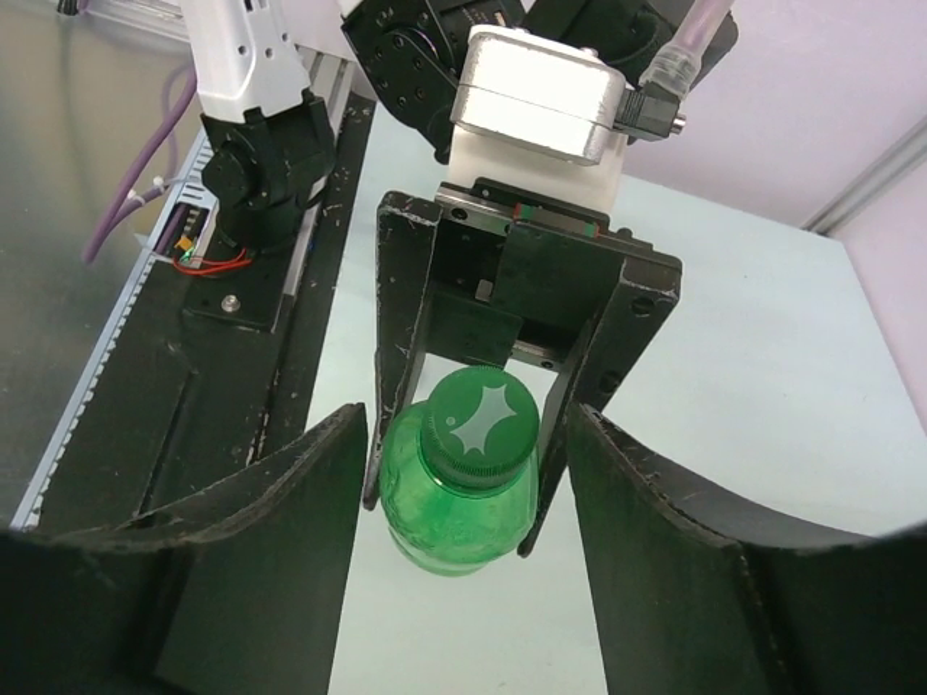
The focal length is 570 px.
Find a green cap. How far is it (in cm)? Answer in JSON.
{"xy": [481, 423], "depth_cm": 14.2}
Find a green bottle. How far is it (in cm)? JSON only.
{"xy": [458, 474], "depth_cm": 14.2}
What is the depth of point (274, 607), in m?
0.081
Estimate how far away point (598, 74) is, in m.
0.143
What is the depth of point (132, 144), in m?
0.532
